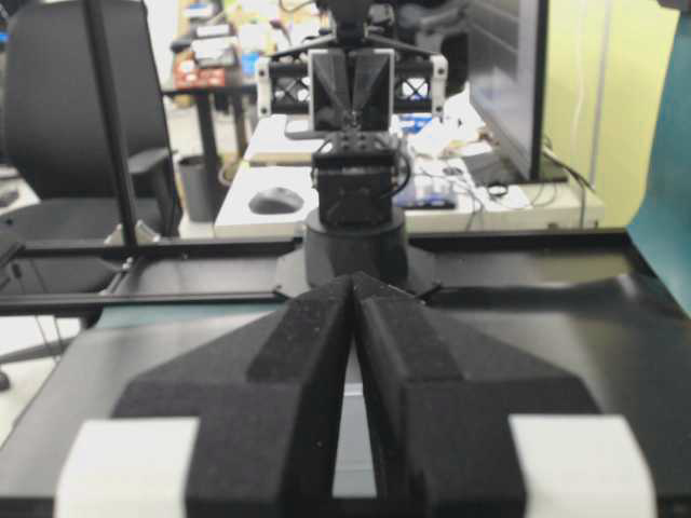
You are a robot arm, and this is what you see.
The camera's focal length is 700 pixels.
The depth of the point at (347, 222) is 0.704m.
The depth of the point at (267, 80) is 0.564m.
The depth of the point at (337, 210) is 0.697m.
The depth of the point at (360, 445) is 0.537m.
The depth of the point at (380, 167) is 0.678m.
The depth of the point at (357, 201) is 0.690m.
